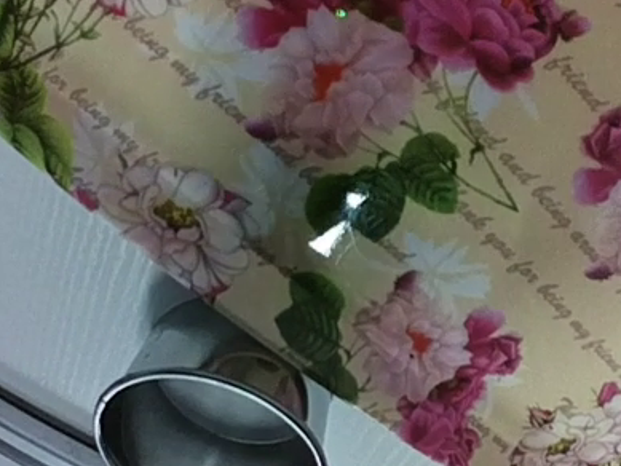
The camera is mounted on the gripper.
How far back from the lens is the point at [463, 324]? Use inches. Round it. 5 in or so.
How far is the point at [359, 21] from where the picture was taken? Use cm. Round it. Estimated at 11 cm.
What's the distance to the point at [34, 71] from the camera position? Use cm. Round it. The point at [34, 71] sits about 12 cm away.
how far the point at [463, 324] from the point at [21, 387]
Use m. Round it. Just about 0.15 m.
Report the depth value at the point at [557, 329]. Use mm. Somewhere near 133 mm.
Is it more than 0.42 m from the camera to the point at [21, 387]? No
